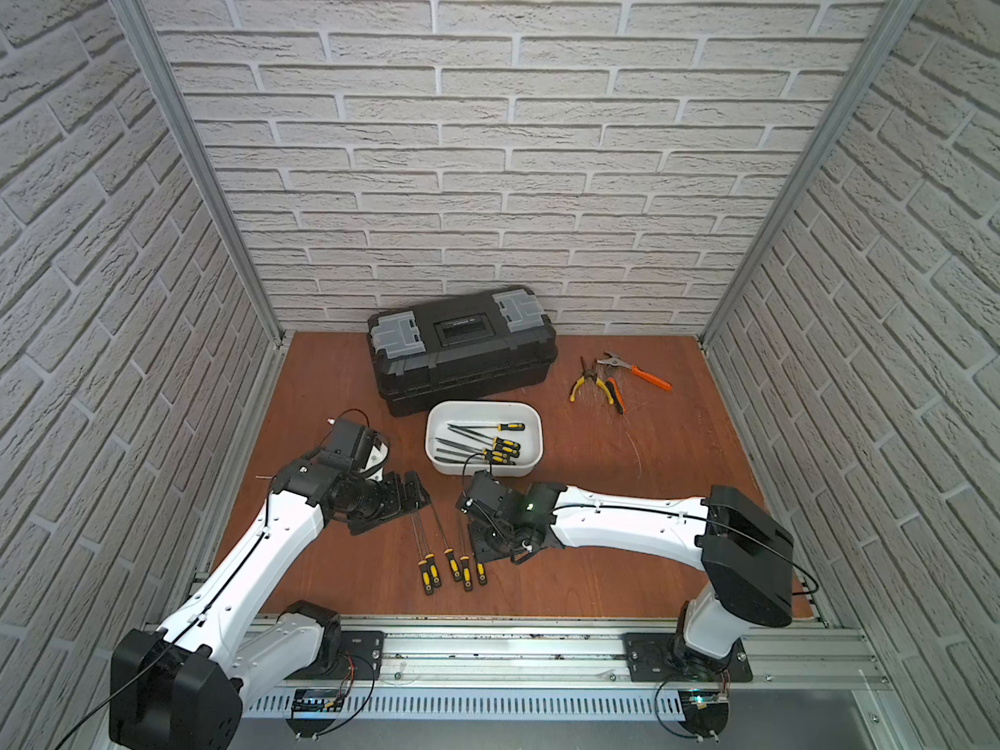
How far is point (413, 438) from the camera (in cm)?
102.8
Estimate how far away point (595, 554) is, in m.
0.869
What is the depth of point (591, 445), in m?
1.017
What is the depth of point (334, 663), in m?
0.691
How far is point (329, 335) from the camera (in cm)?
124.0
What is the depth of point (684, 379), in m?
1.138
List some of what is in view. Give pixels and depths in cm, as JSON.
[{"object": "aluminium front rail frame", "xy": [452, 664], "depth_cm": 75.0}, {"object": "black plastic toolbox", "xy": [466, 347], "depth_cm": 97.0}, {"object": "yellow handled pliers", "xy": [590, 373], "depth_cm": 114.7}, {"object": "orange handled pliers", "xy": [610, 361], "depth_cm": 116.8}]
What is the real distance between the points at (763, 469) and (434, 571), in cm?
78.4
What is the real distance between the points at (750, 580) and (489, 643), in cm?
49.8
